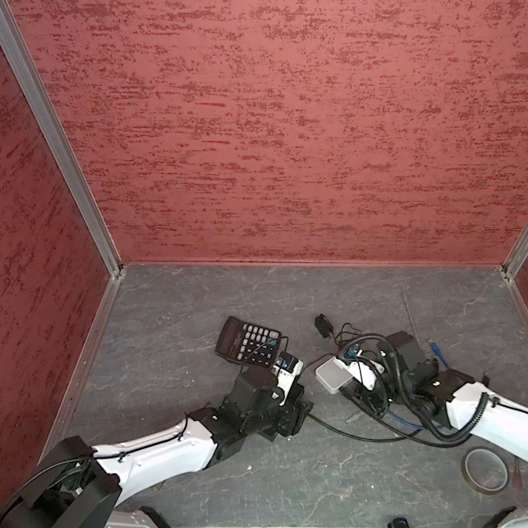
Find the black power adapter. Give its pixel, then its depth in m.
(322, 324), 1.062 m
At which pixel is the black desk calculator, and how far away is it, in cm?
(240, 341), 103.7 cm
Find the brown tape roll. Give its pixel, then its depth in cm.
(486, 470), 86.2 cm
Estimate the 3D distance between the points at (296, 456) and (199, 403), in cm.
25.3
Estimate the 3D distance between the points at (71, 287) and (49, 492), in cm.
70.3
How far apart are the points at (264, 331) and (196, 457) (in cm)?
50.0
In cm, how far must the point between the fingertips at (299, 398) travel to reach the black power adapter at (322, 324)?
25.0
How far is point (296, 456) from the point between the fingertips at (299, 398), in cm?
12.4
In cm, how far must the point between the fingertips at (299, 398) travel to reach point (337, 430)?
12.5
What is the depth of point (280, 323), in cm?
111.2
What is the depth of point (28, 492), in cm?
44.8
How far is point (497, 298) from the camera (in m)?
1.181
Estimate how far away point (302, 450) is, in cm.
89.1
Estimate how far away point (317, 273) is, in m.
1.234
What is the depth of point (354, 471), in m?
0.861
